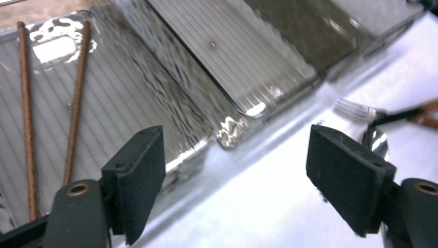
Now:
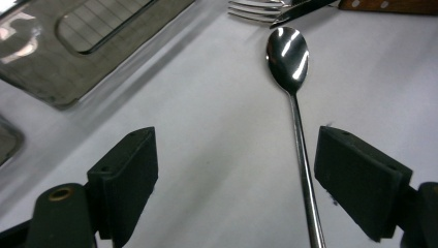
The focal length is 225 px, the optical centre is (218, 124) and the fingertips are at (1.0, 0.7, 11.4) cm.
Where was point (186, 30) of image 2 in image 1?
[305, 113]
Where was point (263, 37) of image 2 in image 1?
[357, 130]
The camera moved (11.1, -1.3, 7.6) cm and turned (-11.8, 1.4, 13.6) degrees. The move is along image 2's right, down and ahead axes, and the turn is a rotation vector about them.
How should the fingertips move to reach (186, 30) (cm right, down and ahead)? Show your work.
Same point in image 1: (305, 113)
Lens distortion: small
Corrected for the turn = (305, 113) rotated by (11.8, -1.4, -13.6) degrees = (291, 46)
Disparity in x = 291 − 186 = 105 px
Pixels from centre = 291 − 218 = 73 px
Depth = (focal length × move right − pixels from centre × move ahead) / disparity = (225 × 11.1 − 73 × 7.6) / 105 = (2497.5 − 554.8) / 105 = 1942.7 / 105 = 18.5 cm
Right of the camera = (x − centre x) × depth / focal length = (186 − 218) × 18.5 / 225 = -2.6 cm
Down from the camera = (y − centre y) × depth / focal length = (30 − 124) × 18.5 / 225 = -7.7 cm
From the fingertips = (right, down, depth) − fingertips = (-2.6, -7.7, 18.5) − (1.0, 0.7, 11.4) = (-3.6, -8.4, 7.1) cm
Would closing now pinch that exact spot? no
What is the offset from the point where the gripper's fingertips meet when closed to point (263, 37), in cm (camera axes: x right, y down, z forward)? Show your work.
Same point in image 1: (357, 130)
Lens distortion: small
Corrected for the turn = (357, 130) rotated by (11.8, -1.4, -13.6) degrees = (346, 51)
Disparity in x = 346 − 263 = 83 px
Pixels from centre = 346 − 218 = 128 px
Depth = (focal length × move right − pixels from centre × move ahead) / disparity = (225 × 11.1 − 128 × 7.6) / 83 = (2497.5 − 972.8) / 83 = 1524.7 / 83 = 18.4 cm
Right of the camera = (x − centre x) × depth / focal length = (263 − 218) × 18.4 / 225 = 3.7 cm
Down from the camera = (y − centre y) × depth / focal length = (37 − 124) × 18.4 / 225 = -7.1 cm
From the fingertips = (right, down, depth) − fingertips = (3.7, -7.1, 18.4) − (1.0, 0.7, 11.4) = (2.7, -7.8, 7.0) cm
Would closing now pinch that exact spot? no
